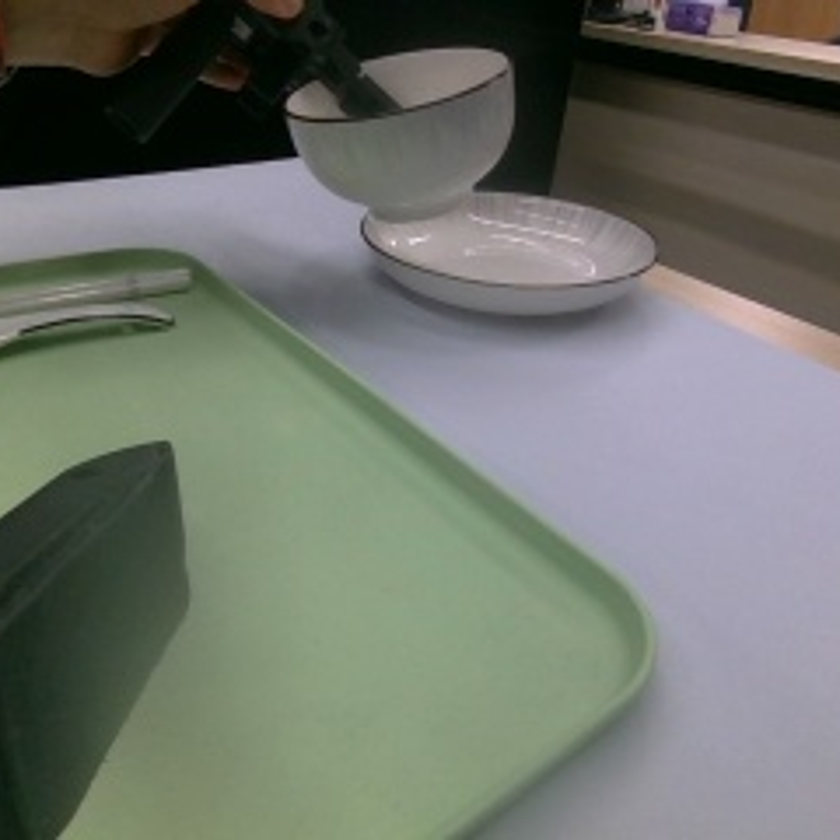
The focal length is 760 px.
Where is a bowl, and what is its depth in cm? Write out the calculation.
Location: (404, 162)
Edges: (303, 153), (514, 118)
Span in the image = sqrt((514 - 303)^2 + (153 - 118)^2) = 214 px
True span: about 11.0 cm
Distance from the camera = focal length * true span / span in the image = 760 * 11.0 / 214 = 39.1 cm
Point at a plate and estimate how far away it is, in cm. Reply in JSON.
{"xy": [519, 253], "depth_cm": 51.1}
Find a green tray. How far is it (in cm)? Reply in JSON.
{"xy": [414, 649], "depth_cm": 21.7}
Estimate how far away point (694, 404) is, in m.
0.36
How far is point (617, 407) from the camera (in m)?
0.35
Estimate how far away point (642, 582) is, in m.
0.25
